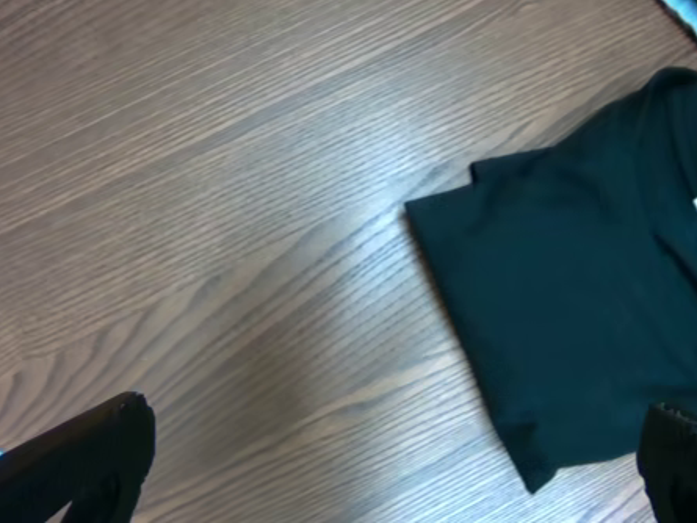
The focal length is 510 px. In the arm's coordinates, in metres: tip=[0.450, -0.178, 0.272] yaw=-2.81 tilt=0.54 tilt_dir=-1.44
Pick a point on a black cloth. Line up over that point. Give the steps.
Black cloth: at (608, 324)
Spot straight below the gripper: (352, 314)
Offset right in the picture ≈ 0.170 m
Offset up in the picture ≈ -0.004 m
Picture right, in the arm's axes = (cos(yaw), sin(yaw)) = (cos(-2.81), sin(-2.81)) = (-0.946, -0.326)
Picture up, in the arm's axes = (-sin(yaw), cos(yaw)) = (0.326, -0.946)
Move = offset right · picture right + offset up · picture up = 0.170 · (-0.946, -0.326) + (-0.004) · (0.326, -0.946) = (-0.162, -0.052) m
New position = tip + move = (0.450, -0.178) + (-0.162, -0.052) = (0.288, -0.230) m
Length of the move = √((-0.162)² + (-0.052)²) = 0.170 m
Lined up already (within 0.02 m)? 0.170 ≥ 0.02, so no
